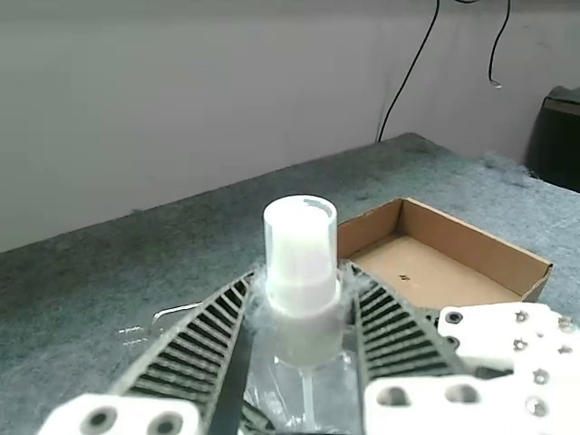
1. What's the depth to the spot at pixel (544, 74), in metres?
around 1.016 metres
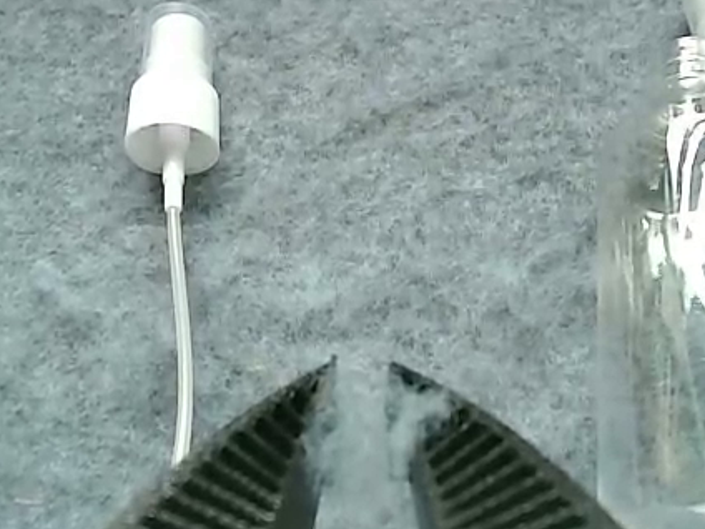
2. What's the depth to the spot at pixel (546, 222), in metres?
around 0.189 metres
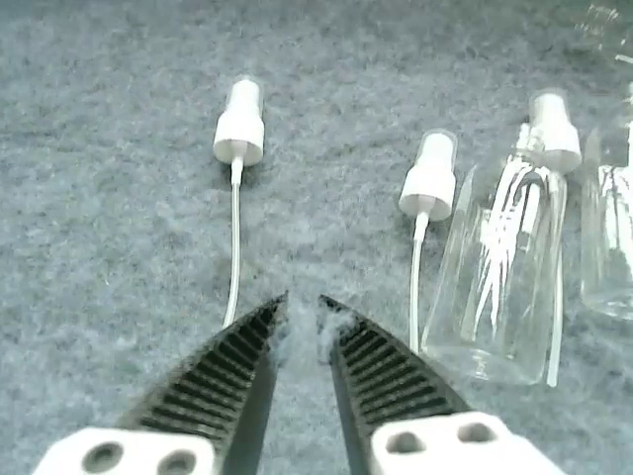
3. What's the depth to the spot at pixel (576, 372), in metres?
around 0.181 metres
